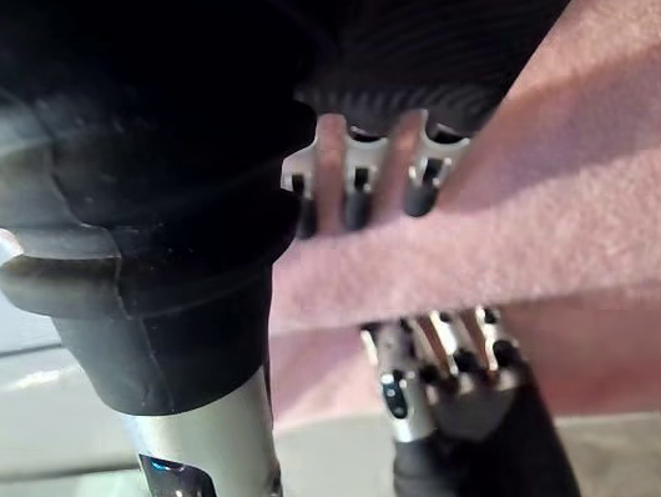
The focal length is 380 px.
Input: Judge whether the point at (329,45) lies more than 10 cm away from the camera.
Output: No.
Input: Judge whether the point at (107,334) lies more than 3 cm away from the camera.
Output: Yes.
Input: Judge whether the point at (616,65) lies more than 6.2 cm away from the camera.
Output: Yes.
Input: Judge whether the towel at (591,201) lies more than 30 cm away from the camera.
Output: No.
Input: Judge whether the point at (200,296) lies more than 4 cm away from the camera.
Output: Yes.
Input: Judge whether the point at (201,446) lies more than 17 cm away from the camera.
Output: No.
